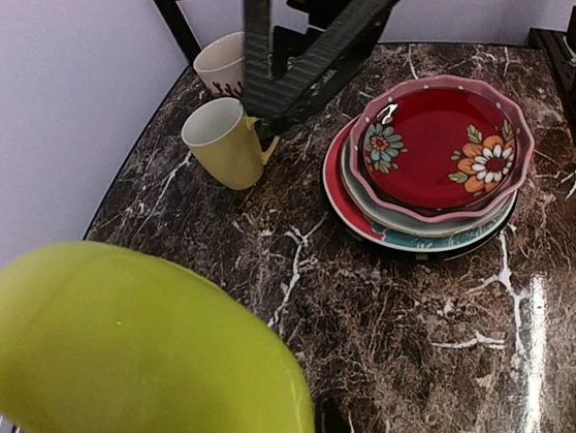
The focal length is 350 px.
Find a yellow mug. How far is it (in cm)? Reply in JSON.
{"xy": [234, 158], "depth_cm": 40.3}
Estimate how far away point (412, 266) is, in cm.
34.2
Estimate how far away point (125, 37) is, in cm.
57.1
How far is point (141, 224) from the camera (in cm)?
48.3
